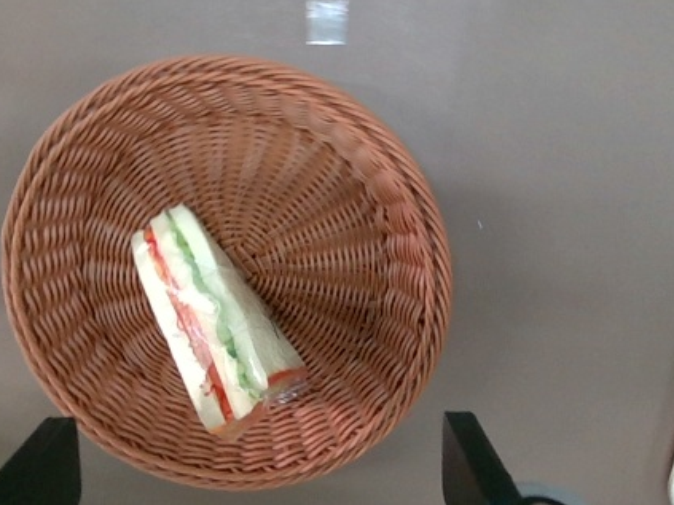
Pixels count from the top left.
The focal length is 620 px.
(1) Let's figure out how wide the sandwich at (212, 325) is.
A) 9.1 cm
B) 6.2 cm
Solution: B
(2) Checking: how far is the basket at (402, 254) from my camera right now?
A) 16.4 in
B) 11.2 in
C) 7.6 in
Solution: A
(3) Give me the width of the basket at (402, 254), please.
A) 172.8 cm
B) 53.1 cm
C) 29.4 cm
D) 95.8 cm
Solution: C
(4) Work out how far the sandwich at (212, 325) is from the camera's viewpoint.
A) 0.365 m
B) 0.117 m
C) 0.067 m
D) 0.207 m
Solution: A
